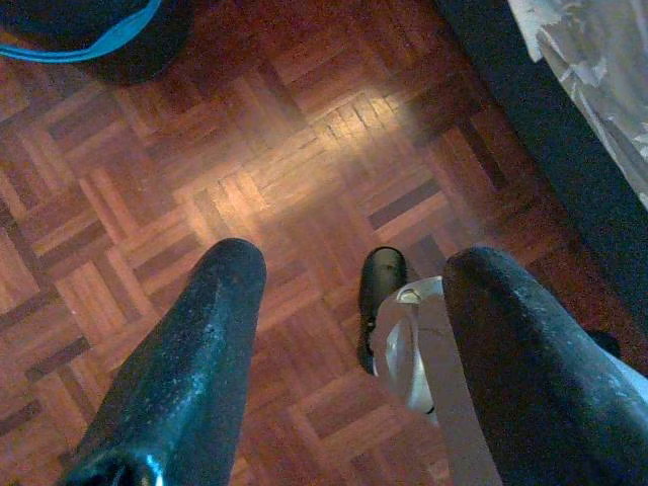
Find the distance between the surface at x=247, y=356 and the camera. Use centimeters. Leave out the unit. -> 8.1
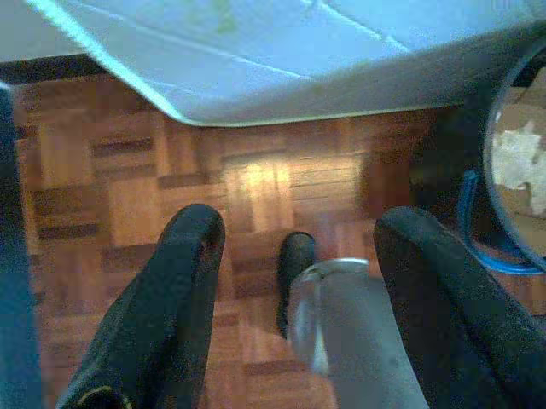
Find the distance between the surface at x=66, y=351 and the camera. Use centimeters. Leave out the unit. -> 66.0
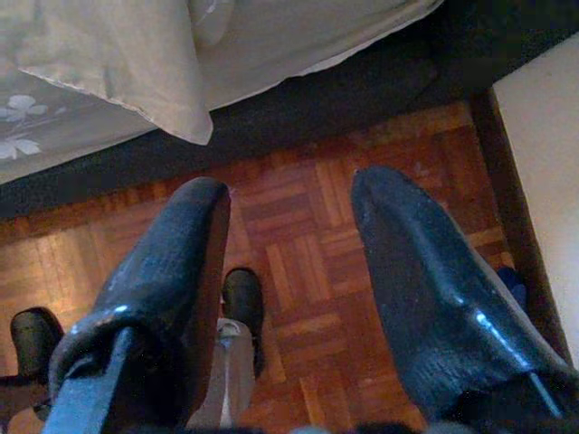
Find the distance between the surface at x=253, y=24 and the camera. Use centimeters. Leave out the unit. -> 29.7
